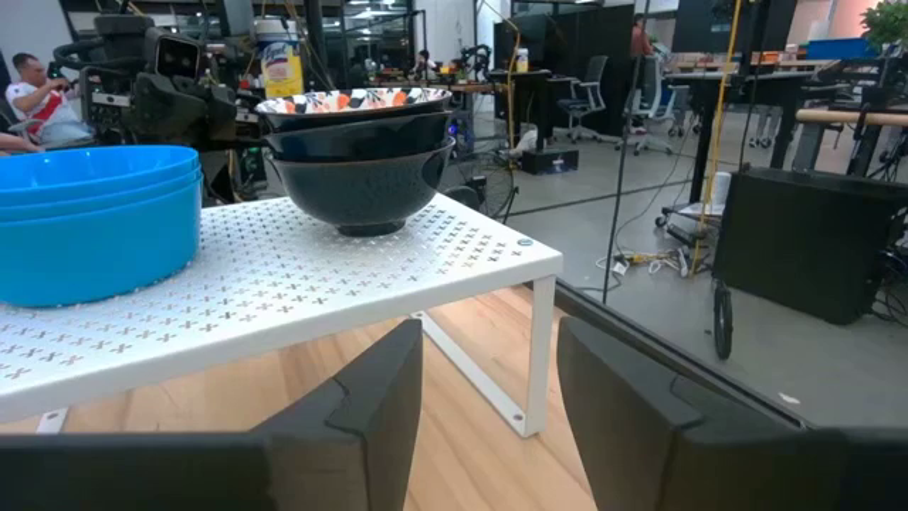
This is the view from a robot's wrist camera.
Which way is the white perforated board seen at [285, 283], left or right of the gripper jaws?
left

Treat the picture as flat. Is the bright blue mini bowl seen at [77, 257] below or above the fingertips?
above

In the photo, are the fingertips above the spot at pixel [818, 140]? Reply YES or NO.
NO

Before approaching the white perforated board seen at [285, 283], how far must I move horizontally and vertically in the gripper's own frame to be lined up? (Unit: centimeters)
left: 9.7 centimeters, down: 4.2 centimeters

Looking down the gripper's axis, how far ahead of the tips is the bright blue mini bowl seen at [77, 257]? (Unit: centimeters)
approx. 9.9 centimeters

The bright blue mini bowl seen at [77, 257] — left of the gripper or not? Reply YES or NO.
YES

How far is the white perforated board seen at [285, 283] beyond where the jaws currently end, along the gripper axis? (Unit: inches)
approx. 4.9 inches

